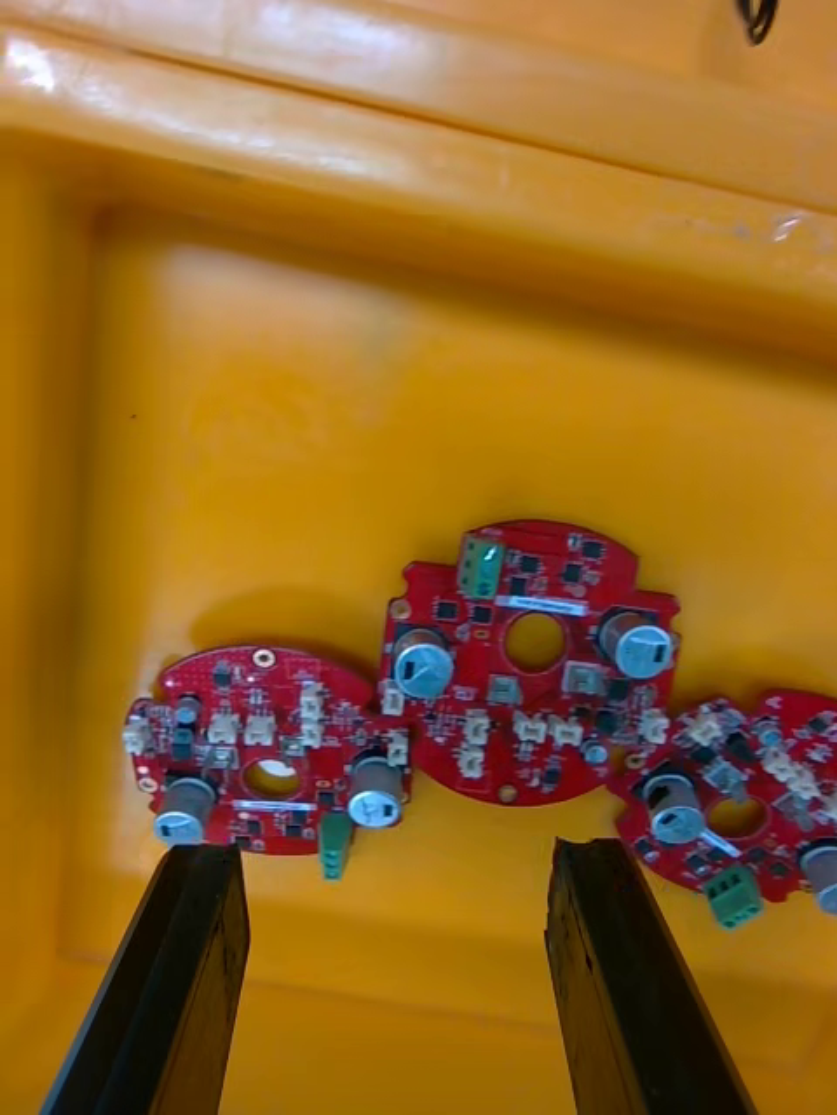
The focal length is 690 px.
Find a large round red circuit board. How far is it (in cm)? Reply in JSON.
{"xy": [489, 725], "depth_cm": 21.2}
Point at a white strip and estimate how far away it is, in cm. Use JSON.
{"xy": [504, 601], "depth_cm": 20.7}
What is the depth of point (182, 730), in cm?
21.3
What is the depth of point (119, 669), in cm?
22.5
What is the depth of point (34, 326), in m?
0.172
